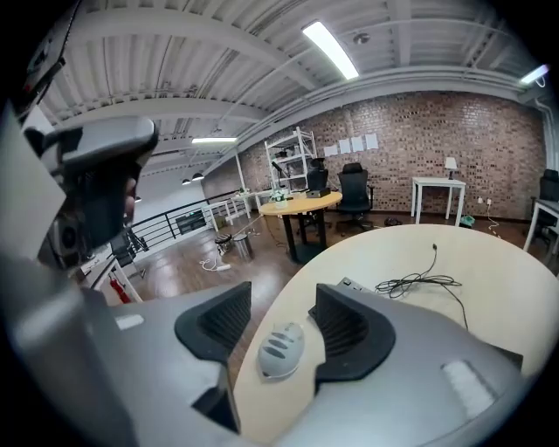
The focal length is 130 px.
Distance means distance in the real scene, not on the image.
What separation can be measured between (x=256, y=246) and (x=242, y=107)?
3051 mm

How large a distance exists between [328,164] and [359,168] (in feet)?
3.053

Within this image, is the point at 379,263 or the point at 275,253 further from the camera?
the point at 275,253

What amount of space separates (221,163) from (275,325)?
19.582 feet

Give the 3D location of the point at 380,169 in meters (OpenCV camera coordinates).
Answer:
(1.886, -0.967, 2.141)

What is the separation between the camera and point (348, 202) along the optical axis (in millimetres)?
2139

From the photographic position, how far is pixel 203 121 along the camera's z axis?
255.9 centimetres

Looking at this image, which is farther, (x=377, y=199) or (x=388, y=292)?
(x=377, y=199)

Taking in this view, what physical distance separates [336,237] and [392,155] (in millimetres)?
1892

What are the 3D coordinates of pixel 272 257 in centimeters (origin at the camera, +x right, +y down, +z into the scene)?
(-15.3, 54.5, 185.1)

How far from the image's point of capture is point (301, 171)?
3.276 metres

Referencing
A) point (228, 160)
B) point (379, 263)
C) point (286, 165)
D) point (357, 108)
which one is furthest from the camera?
point (228, 160)

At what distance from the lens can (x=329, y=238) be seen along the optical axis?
6.543ft

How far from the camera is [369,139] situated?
6.714 feet

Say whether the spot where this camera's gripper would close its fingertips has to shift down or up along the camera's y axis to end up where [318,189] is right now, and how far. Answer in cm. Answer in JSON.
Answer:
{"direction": "up", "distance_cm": 54.1}

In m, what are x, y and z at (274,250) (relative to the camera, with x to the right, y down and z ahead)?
(-0.140, 0.483, 2.027)

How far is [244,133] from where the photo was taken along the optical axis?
10.698 ft

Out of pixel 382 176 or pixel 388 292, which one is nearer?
pixel 388 292

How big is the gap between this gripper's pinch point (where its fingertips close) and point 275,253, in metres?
1.886

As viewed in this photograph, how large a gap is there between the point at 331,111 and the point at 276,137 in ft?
5.461

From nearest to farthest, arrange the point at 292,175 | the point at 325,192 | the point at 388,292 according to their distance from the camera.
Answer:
the point at 388,292, the point at 325,192, the point at 292,175

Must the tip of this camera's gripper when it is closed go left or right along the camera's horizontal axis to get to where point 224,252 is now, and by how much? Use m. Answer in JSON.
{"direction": "left", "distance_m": 1.052}

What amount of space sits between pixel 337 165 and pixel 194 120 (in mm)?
3545

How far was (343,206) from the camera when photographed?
2000mm

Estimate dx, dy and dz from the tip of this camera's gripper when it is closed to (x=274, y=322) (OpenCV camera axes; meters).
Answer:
(-0.013, 0.174, 0.138)

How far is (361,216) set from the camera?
248.7cm

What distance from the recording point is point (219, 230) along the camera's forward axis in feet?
11.830
